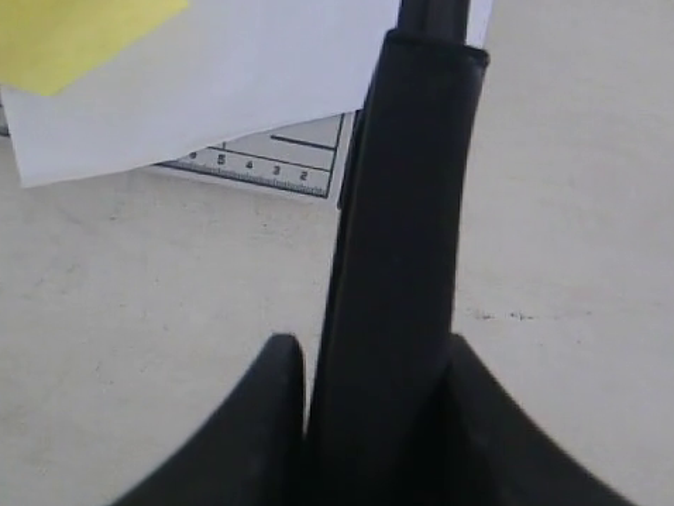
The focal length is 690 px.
camera range to the spot at pixel column 64, row 464 ... 30.0 centimeters.
farther one between the spot at pixel column 576, row 75 and the spot at pixel column 162, row 23 ... The spot at pixel column 576, row 75.
the spot at pixel column 487, row 202 camera distance ... 28.9 centimeters.
estimated 3D distance, the spot at pixel column 487, row 202 to the spot at pixel column 364, row 168 ... 19.5 centimeters.
depth at the spot at pixel column 229, row 121 ... 24.7 centimeters.
dist the spot at pixel column 576, row 75 to the spot at pixel column 162, row 23 ... 16.6 centimeters.
camera-to-spot at pixel column 364, row 168 distance ... 10.3 centimeters.
